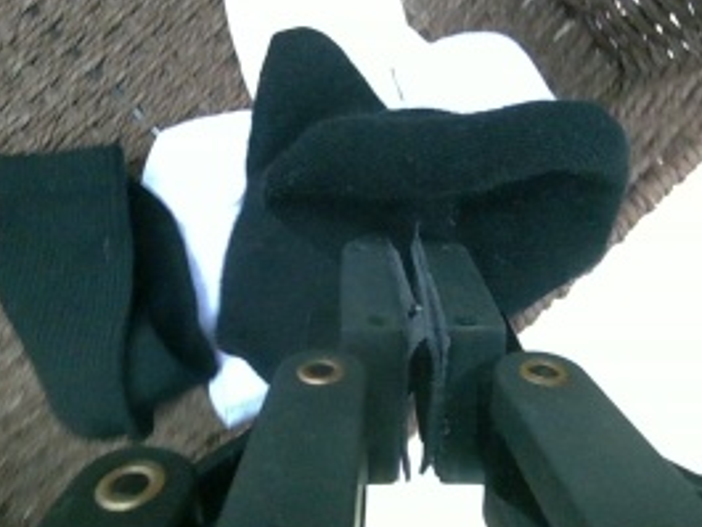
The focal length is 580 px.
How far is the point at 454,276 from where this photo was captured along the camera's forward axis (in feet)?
0.299

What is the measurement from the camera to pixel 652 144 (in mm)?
202

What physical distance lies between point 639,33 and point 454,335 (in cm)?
23.9

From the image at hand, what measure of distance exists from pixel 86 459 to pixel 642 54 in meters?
0.327

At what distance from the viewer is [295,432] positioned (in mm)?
61

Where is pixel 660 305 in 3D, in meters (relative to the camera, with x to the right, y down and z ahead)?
(0.174, 0.024, 0.324)

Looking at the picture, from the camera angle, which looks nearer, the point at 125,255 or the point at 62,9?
the point at 125,255

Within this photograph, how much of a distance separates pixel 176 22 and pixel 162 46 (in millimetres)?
12

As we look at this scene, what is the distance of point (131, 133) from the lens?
26.2cm

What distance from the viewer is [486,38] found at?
0.271 m

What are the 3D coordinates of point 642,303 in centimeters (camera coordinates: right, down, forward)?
(16.2, 2.2, 32.2)

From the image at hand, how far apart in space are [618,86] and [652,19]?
42mm

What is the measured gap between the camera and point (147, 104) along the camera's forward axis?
0.262 meters

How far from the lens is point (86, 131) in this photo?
259 mm

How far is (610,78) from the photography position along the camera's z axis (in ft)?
0.944

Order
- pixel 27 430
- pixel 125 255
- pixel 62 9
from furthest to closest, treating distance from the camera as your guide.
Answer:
1. pixel 27 430
2. pixel 62 9
3. pixel 125 255

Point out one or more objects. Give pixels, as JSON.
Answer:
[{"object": "black sock", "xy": [446, 170]}]

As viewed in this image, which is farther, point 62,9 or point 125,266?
point 62,9
